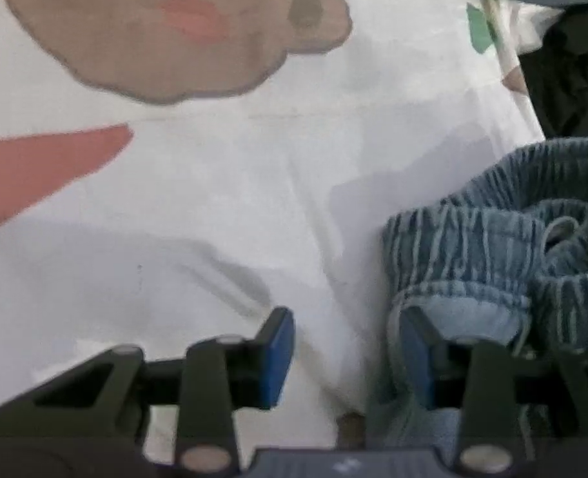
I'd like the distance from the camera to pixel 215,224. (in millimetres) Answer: Approximately 181 millimetres.
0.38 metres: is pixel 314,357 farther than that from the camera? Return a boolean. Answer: False
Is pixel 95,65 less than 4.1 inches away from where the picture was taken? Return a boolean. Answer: False
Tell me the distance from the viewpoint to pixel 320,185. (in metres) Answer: Approximately 0.214 metres.
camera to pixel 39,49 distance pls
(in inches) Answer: Approximately 6.2 inches.
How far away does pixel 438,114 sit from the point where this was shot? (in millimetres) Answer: Approximately 278 millimetres.
